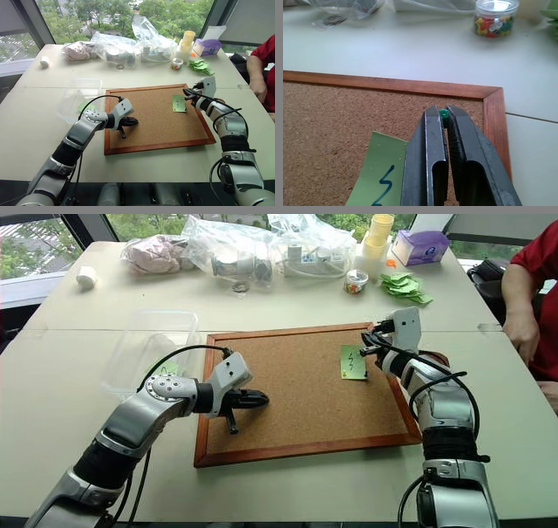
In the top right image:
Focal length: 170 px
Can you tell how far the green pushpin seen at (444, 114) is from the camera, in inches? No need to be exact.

It's about 3 inches away.

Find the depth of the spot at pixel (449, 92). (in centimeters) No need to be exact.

17 centimeters or so.

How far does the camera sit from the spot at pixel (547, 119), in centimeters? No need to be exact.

Roughly 16 centimeters.

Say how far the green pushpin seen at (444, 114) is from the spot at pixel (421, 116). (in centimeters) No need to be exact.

About 7 centimeters, straight-line.

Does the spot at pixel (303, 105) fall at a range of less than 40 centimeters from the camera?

Yes.

